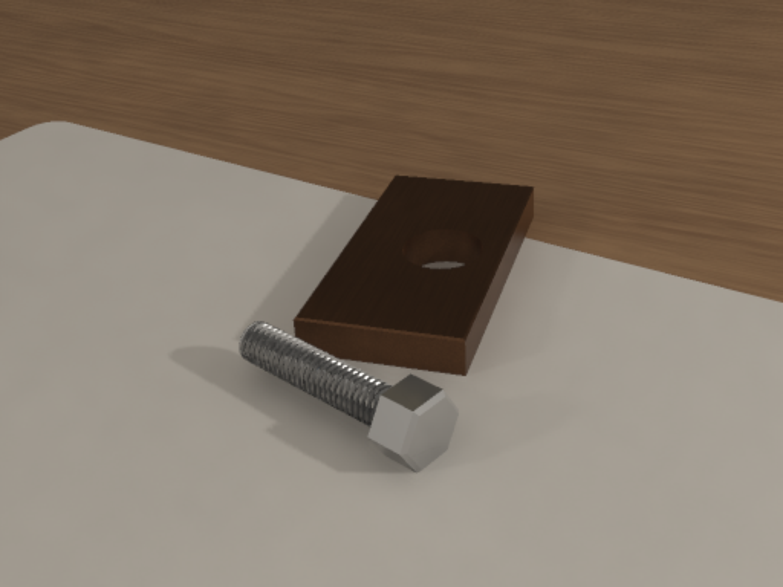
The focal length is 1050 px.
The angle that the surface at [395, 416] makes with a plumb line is 30°.
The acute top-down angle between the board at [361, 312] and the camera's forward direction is 20°.
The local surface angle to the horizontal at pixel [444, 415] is 90°.
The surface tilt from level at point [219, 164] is 2°.
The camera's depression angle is 31°.
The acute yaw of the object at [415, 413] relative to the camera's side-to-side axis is 42°.
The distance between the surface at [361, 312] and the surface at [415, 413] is 4.7 cm.
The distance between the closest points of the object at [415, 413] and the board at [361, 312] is 0.5 cm.
